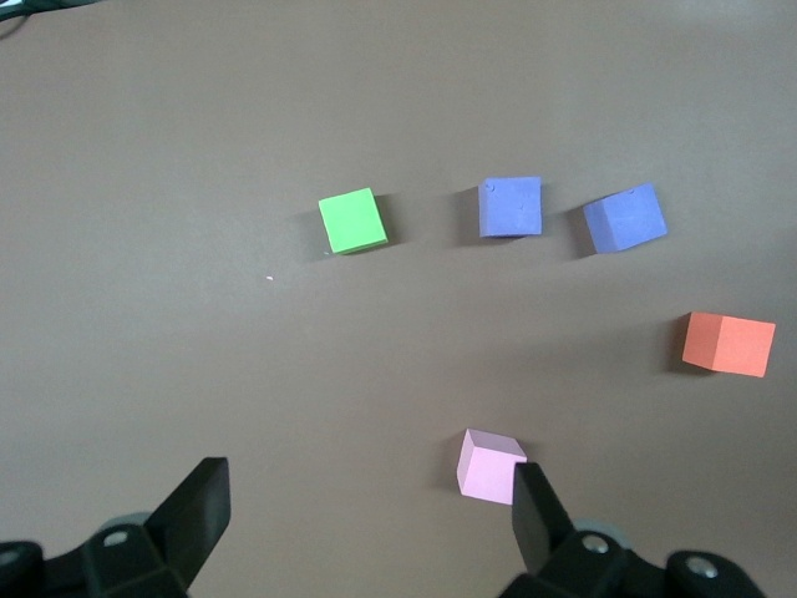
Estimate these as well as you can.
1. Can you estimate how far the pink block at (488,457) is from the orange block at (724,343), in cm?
29.0 centimeters
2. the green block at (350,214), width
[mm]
58 millimeters
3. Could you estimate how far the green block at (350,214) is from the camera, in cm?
52.3 centimeters
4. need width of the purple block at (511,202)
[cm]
6.6 centimeters
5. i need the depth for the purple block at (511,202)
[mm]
524 millimeters
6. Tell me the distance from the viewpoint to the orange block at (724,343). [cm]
53.0 centimeters
